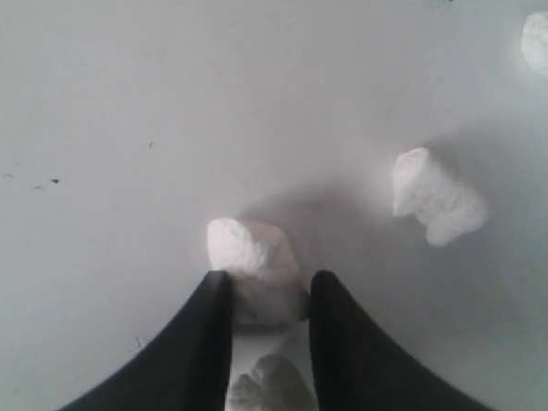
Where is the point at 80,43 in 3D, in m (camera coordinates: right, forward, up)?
(-0.056, 0.131, 0.047)

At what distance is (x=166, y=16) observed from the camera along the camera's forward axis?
13.7cm

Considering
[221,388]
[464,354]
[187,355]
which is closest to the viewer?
[187,355]

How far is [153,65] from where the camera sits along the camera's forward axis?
0.444 feet

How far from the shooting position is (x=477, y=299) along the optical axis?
5.83 inches

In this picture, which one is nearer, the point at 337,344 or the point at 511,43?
the point at 337,344

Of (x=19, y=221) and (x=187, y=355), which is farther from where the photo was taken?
(x=19, y=221)

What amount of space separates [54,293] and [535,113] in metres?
0.161

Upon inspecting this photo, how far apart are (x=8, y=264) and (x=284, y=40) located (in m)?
0.102

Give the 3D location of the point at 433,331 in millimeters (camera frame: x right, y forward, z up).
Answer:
(49, 144, -38)

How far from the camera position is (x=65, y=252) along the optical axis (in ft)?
0.414

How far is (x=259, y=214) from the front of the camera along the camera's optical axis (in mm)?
136

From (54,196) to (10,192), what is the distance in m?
0.011

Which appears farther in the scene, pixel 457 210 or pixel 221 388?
pixel 457 210

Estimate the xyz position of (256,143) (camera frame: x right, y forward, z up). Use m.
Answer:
(-0.005, 0.139, 0.019)

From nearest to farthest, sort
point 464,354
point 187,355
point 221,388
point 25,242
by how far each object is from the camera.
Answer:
1. point 187,355
2. point 221,388
3. point 25,242
4. point 464,354

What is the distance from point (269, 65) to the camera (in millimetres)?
142

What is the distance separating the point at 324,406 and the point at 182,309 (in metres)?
0.037

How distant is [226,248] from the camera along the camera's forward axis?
0.384ft

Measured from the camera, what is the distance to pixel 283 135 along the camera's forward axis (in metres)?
0.141

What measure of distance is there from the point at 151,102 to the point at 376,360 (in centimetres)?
9.5

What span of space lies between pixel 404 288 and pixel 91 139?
0.103 meters

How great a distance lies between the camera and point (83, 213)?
0.128m
